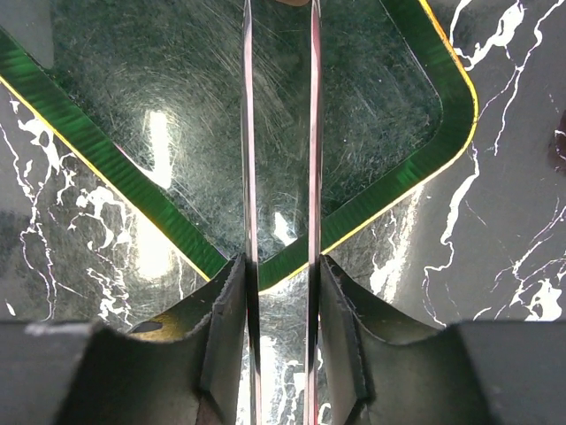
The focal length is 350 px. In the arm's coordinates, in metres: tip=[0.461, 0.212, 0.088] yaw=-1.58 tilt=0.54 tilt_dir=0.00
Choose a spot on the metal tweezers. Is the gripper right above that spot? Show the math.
Metal tweezers: pixel (254, 274)
Where the gripper would land: (283, 210)
Offset right in the image ≈ -0.010 m
Offset up in the image ≈ 0.002 m
Image right, in the arm's axes = (cos(yaw), sin(yaw)) = (cos(-1.58), sin(-1.58)) = (-0.009, -1.000)
Image up, in the arm's axes = (-sin(yaw), cos(yaw)) = (1.000, -0.009)
Move = offset right * image right + offset up * image up = -0.010 * (-0.009, -1.000) + 0.002 * (1.000, -0.009) = (0.002, 0.010) m
Goal = tip + move = (0.461, 0.212) + (0.002, 0.010) = (0.463, 0.222) m
Distance to move = sqrt(0.002^2 + 0.010^2) = 0.010 m
Lined up (within 0.02 m)? 0.010 < 0.02, so yes
